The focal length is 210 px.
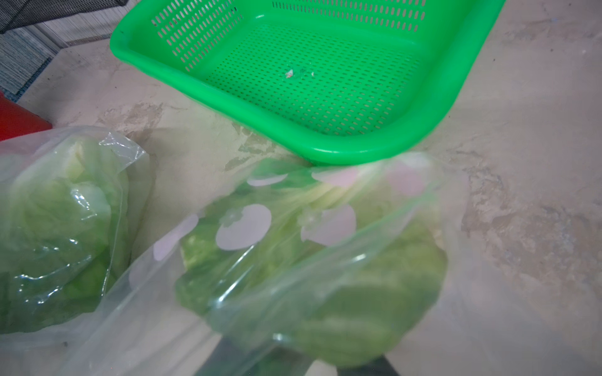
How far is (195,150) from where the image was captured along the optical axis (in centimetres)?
28.3

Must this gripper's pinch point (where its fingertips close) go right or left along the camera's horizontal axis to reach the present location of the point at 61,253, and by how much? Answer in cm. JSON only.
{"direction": "left", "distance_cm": 18.6}

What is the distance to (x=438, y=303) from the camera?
6.34 inches

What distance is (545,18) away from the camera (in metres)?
0.254

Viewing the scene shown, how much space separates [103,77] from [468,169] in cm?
62.6

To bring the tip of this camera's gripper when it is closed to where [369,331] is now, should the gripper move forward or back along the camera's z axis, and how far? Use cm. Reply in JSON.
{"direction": "back", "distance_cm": 2.4}

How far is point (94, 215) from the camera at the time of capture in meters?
0.188

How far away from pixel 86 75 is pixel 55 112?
0.096 m

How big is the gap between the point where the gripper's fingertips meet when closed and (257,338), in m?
0.030

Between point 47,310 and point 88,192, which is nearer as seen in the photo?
point 47,310

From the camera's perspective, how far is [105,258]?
180 mm

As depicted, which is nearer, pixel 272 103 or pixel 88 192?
pixel 88 192

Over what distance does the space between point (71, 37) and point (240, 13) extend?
1.744 feet

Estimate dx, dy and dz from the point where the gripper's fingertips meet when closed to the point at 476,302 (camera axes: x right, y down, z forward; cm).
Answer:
(13.2, 3.0, 6.1)

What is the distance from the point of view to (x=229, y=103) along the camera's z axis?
163mm

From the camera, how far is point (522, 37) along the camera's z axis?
0.816 ft

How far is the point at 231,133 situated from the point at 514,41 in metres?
0.359

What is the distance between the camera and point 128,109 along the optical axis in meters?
0.359

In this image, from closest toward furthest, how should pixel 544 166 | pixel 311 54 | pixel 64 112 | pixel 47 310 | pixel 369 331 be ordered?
pixel 369 331
pixel 47 310
pixel 544 166
pixel 311 54
pixel 64 112

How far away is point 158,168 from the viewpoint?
28.5 cm

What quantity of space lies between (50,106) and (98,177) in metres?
0.395

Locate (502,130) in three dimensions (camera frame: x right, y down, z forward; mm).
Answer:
(201, -51, 207)

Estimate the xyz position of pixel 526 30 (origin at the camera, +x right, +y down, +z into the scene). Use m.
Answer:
(0.274, -0.174, 0.252)

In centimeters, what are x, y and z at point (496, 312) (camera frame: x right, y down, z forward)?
(14.3, 8.5, 15.2)

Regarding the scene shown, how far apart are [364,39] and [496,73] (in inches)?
6.37

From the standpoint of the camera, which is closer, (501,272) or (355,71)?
(501,272)

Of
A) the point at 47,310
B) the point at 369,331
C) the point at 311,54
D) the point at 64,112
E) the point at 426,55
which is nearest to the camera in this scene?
the point at 369,331
